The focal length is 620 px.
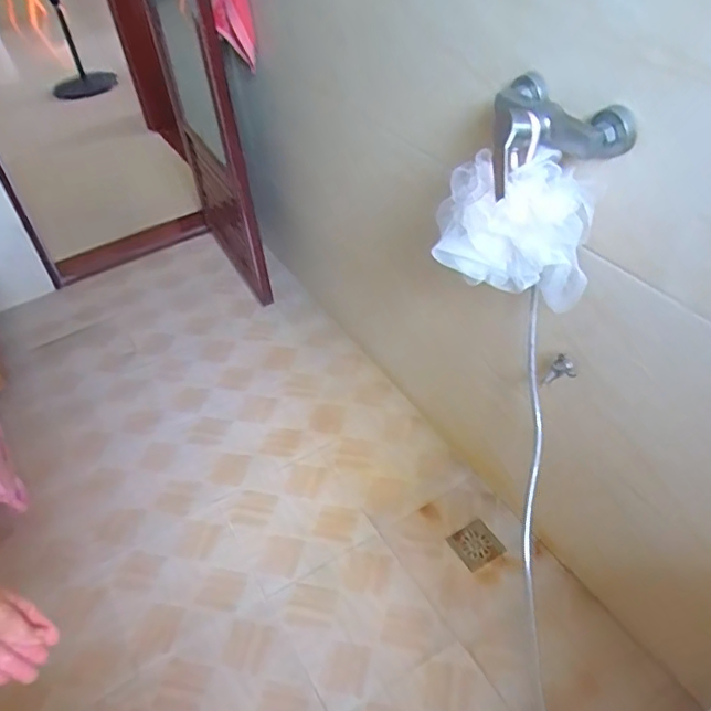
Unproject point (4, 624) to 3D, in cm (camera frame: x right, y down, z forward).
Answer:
(-30.8, 23.6, 54.7)

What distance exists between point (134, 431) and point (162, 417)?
89 millimetres

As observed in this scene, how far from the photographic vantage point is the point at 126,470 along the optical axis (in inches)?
66.19

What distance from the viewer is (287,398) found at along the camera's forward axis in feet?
5.886

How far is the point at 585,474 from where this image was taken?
1.185 m

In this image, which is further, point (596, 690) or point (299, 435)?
point (299, 435)

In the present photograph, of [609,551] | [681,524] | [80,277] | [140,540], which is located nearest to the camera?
[681,524]

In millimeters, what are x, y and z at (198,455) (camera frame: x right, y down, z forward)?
(-421, 267, 1663)

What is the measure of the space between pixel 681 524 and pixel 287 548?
2.780 feet

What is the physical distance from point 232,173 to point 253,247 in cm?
25.4

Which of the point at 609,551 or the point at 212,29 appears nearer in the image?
the point at 609,551

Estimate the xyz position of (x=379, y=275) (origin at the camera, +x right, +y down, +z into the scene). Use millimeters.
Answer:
(73, -246, 1915)

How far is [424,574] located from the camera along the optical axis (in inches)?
57.08

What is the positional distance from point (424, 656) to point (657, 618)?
0.459 metres

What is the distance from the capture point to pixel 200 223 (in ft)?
8.457

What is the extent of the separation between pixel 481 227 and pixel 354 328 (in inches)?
45.52

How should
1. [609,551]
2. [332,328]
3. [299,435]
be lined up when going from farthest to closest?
[332,328]
[299,435]
[609,551]

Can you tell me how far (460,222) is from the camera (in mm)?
879

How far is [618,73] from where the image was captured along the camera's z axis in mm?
770

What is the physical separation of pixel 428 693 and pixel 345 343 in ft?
3.305

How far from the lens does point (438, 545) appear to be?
1.486 m

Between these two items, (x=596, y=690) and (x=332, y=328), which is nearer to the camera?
(x=596, y=690)

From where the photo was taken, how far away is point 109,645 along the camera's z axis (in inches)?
53.50
